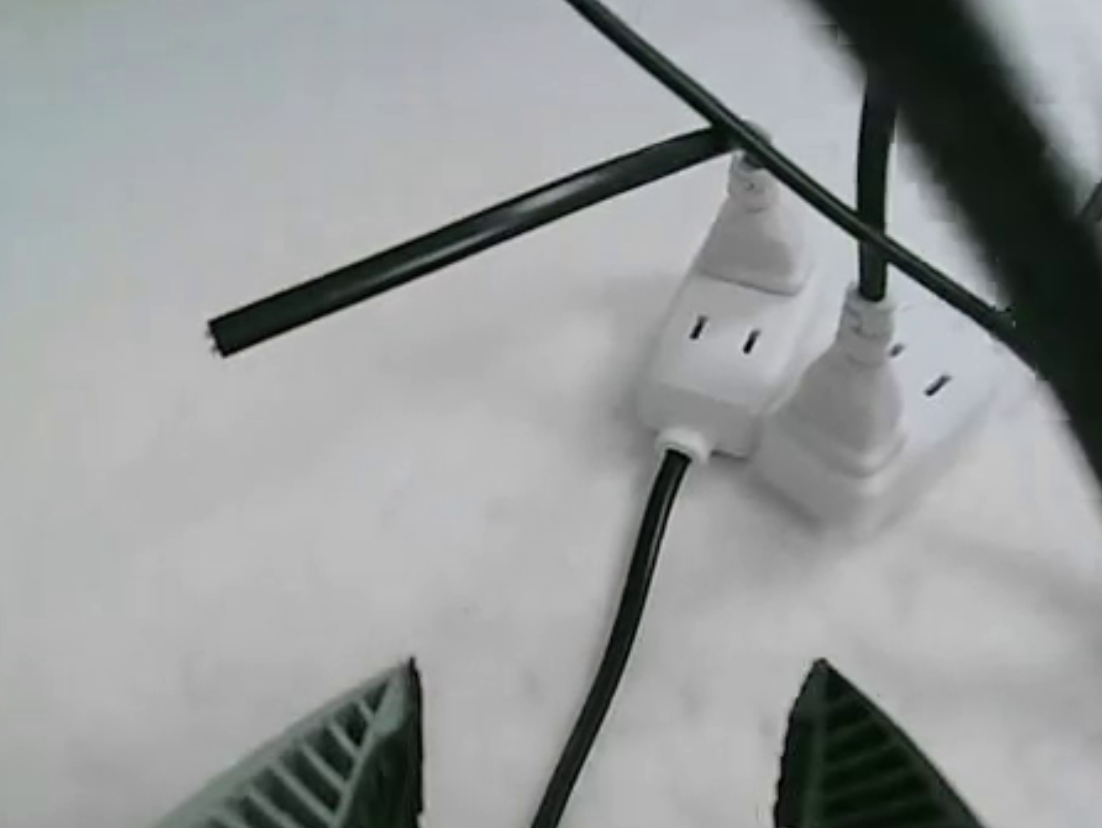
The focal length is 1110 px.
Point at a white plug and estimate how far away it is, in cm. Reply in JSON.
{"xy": [725, 362], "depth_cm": 24.9}
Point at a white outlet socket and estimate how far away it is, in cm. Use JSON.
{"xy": [952, 369], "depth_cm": 24.0}
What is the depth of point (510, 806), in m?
0.22
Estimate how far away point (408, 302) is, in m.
0.30
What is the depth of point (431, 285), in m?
0.30
